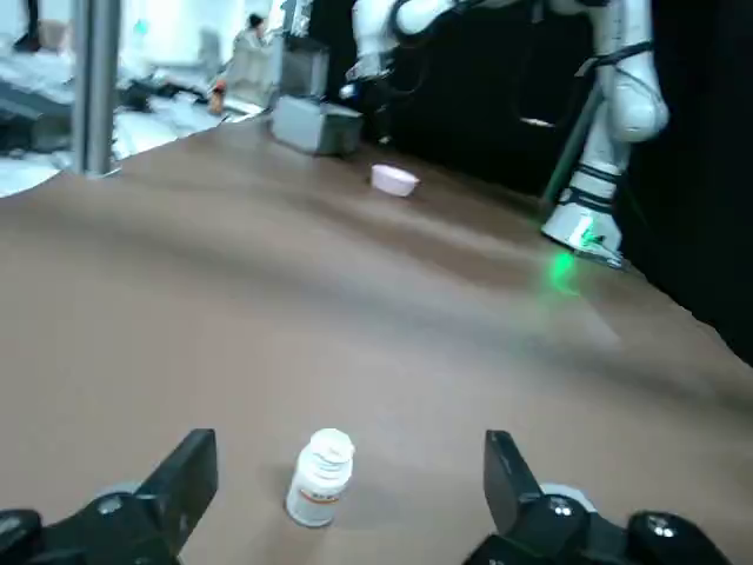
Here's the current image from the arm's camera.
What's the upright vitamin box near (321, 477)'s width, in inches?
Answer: 1.3 inches
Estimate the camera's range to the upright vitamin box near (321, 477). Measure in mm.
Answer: 267 millimetres
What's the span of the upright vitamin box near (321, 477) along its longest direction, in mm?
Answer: 62 millimetres
